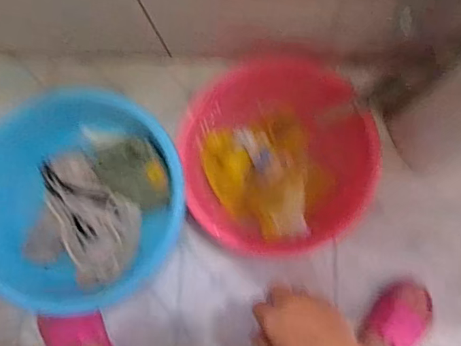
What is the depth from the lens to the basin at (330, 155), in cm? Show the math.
Edge pixels: (178, 154), (381, 154)
Physical size across the view: about 38.0 cm
Size in pixels = 381 - 178 = 203 px
Focal length: about 430 px
Depth = focal length * physical size / size in pixels = 430 * 38.0 / 203 = 80.5 cm
